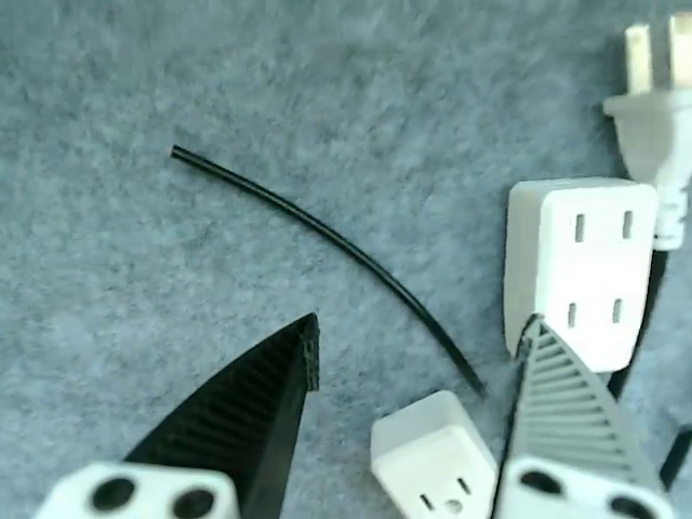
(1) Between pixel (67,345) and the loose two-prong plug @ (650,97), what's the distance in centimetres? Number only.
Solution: 18.2
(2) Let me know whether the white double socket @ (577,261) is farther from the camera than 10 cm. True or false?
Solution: True.
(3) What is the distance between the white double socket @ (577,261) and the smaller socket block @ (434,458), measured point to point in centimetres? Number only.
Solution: 6.8
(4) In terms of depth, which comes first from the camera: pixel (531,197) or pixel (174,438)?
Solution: pixel (174,438)
